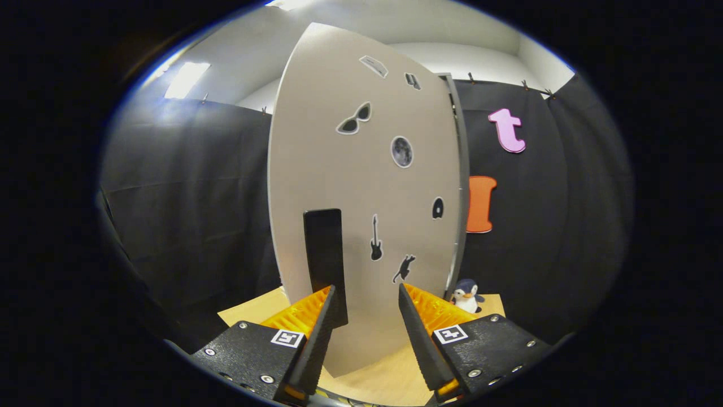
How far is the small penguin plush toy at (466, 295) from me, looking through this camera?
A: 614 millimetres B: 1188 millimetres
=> A
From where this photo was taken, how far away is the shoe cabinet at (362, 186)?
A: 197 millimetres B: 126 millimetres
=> A
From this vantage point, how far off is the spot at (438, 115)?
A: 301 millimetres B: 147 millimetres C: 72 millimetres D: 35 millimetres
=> A
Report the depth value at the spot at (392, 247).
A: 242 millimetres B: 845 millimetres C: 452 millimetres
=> A
